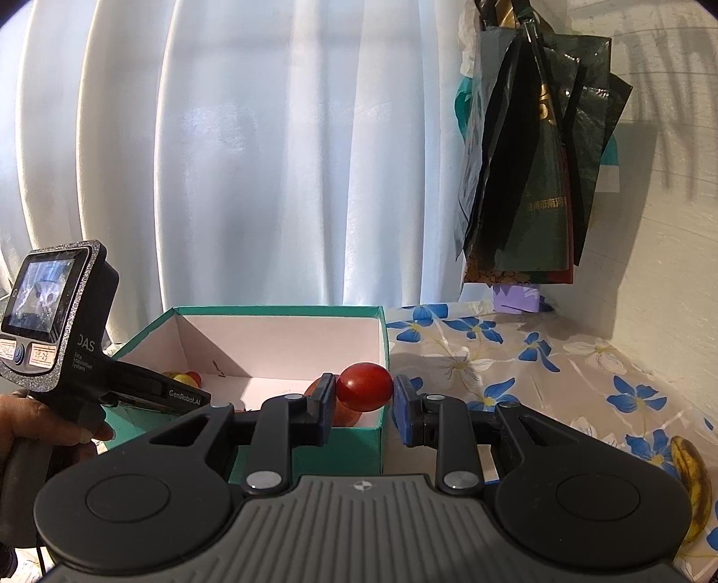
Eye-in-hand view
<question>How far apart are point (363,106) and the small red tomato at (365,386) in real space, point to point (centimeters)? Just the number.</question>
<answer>51.3</answer>
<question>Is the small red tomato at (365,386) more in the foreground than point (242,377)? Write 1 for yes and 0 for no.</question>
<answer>1</answer>
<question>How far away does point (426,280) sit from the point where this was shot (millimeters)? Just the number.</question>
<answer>643</answer>
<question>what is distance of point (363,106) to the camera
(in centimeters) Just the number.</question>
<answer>49.2</answer>
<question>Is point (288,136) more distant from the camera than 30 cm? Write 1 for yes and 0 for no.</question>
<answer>1</answer>
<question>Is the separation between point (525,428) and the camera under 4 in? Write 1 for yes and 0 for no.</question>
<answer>1</answer>
